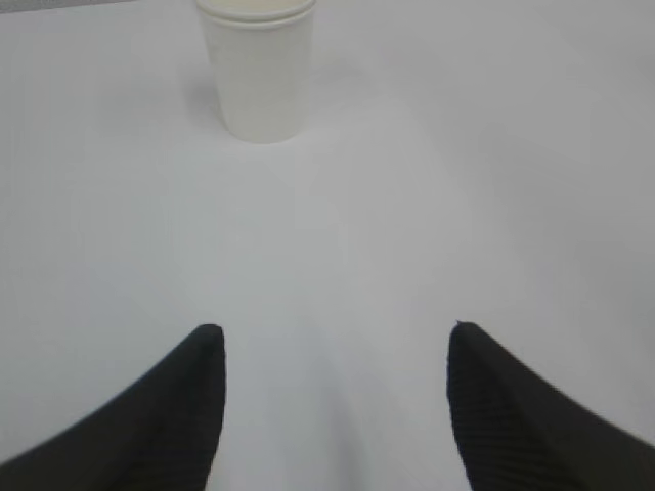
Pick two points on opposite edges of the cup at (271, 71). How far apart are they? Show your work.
Physical size: about 5.4 cm
Opposite edges: (213, 71), (308, 71)
Apparent size = 308 - 213 = 95 px
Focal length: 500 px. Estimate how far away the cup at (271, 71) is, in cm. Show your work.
Distance from the camera = focal length * physical size / apparent size = 500 * 5.4 / 95 = 28.4 cm
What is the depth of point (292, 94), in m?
0.297
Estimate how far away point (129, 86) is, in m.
0.354
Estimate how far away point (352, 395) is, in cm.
20.1
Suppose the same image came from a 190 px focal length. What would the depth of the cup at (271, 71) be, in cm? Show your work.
Distance from the camera = focal length * physical size / apparent size = 190 * 5.4 / 95 = 10.8 cm
